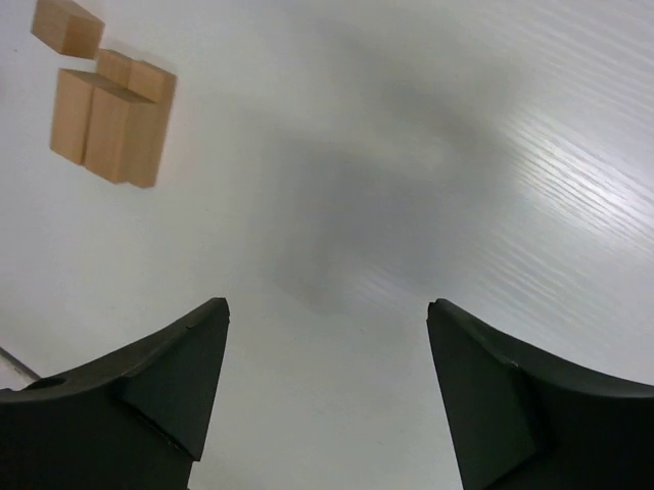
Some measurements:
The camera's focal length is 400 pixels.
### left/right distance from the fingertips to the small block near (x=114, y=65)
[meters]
0.130 m to the left.

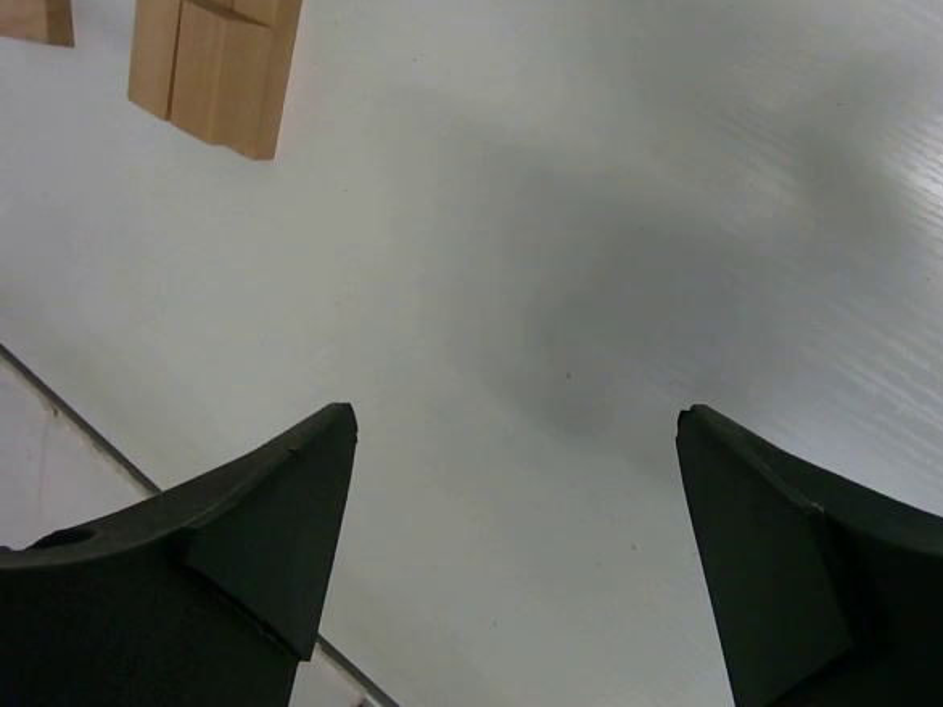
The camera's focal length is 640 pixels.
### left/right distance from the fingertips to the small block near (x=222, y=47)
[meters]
0.114 m to the left.

